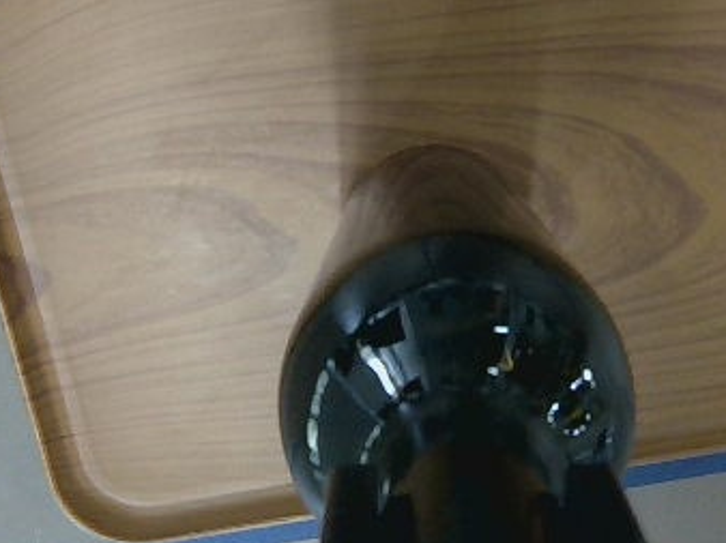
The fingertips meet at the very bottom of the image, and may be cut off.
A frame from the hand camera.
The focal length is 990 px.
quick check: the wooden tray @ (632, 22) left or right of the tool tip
Right.

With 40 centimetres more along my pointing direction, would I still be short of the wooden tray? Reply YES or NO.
NO.

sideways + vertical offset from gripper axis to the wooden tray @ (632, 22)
Right: 6.9 centimetres and up: 8.9 centimetres.

